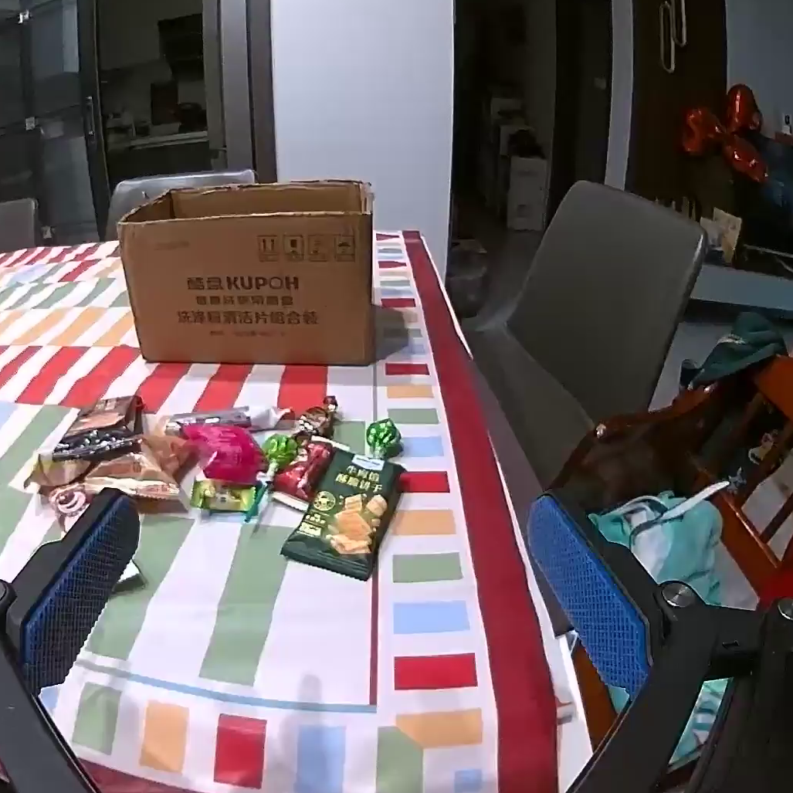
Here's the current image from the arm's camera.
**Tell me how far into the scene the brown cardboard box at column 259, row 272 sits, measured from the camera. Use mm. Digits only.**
406

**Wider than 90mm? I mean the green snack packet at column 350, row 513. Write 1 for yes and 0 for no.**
0

